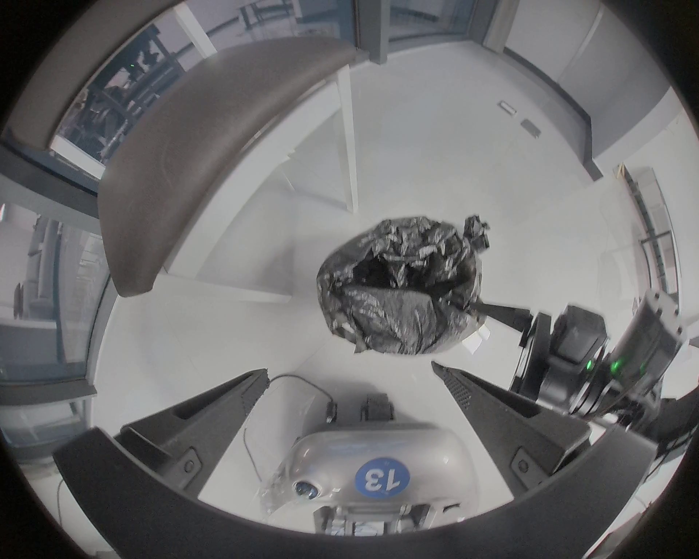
viewer distance to the surface at (349, 146) (cm) = 30.0
which nearer the surface at (370, 394) vs the surface at (281, 145) = surface at (281, 145)
the surface at (445, 283) z distance from camera (cm) = 29.9
